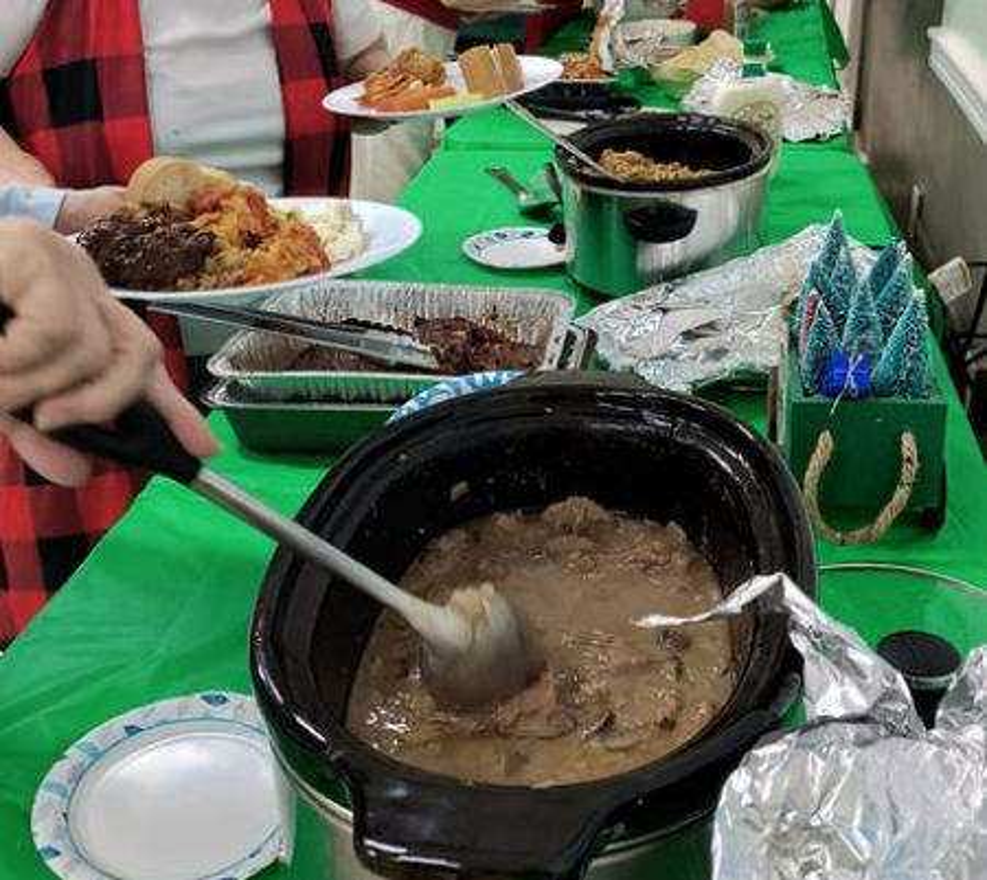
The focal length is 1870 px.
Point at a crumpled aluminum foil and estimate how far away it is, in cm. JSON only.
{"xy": [709, 317], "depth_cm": 135.0}
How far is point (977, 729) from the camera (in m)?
0.82
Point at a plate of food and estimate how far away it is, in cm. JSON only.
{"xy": [235, 235], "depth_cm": 137.3}
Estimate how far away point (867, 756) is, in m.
0.80
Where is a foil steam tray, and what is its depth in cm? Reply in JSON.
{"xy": [330, 413], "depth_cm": 123.1}
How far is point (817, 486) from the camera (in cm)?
114.3
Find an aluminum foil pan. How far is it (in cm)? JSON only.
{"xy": [384, 308], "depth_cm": 135.8}
